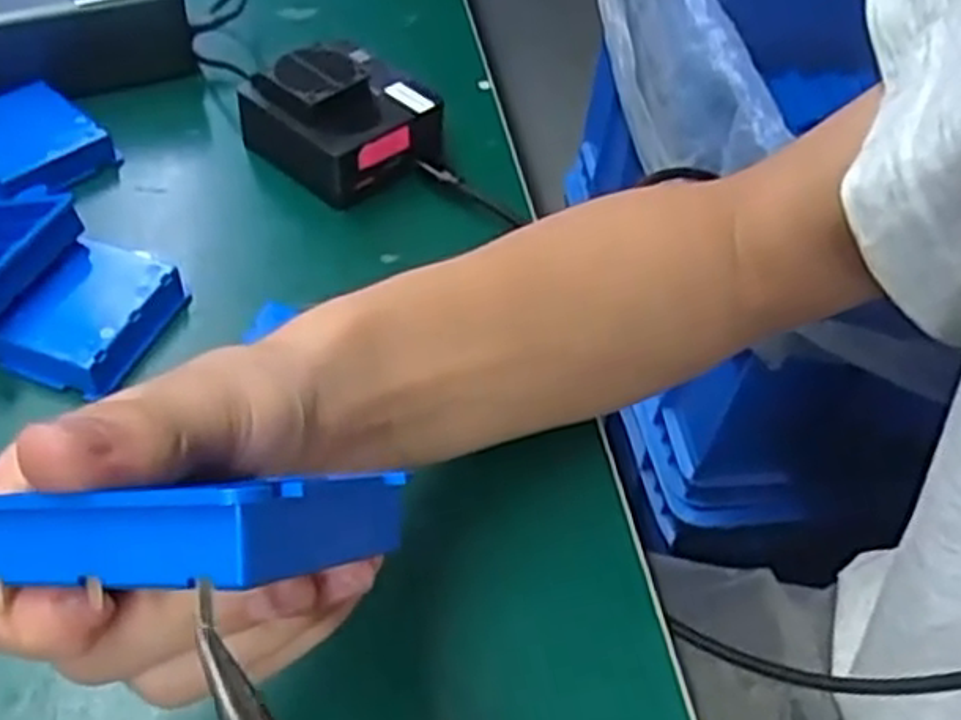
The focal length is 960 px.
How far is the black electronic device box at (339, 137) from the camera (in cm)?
47.4
